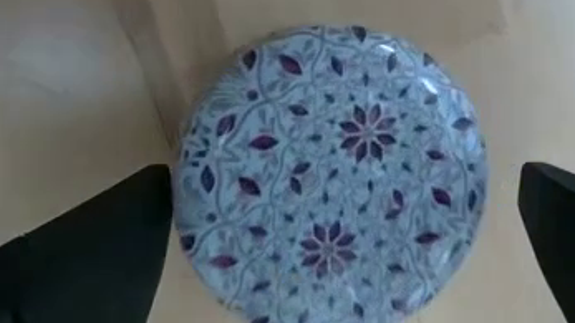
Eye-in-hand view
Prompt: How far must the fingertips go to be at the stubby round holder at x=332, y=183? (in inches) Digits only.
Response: 0.4

